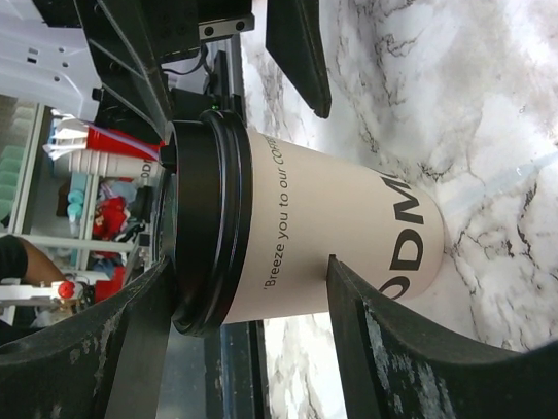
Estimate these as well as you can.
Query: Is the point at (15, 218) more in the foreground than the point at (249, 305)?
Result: No.
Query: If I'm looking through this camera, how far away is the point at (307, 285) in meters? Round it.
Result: Roughly 0.15 metres.
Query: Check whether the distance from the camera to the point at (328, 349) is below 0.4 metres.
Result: Yes.
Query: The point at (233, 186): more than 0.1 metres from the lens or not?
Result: Yes.
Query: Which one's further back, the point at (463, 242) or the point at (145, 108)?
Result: The point at (145, 108).
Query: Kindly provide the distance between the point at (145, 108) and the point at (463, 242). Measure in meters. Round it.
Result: Roughly 0.16 metres.
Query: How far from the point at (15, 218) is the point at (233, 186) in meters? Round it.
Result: Roughly 2.29 metres.
